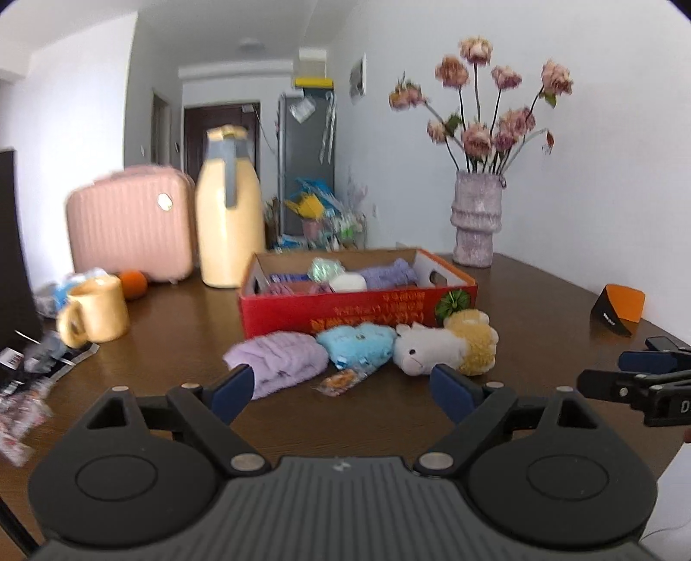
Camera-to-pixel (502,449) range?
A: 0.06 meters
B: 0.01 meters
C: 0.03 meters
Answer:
A
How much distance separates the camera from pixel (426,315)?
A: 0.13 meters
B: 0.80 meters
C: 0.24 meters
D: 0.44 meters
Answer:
D
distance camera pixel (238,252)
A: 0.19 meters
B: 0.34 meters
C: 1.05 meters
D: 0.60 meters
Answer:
D
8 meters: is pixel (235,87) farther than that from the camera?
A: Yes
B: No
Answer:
B
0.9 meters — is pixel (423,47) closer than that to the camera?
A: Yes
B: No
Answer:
B
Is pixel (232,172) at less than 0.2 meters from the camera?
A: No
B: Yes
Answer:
A
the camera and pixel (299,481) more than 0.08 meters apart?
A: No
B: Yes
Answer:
A
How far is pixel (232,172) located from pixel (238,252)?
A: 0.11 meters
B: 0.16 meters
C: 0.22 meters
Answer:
B
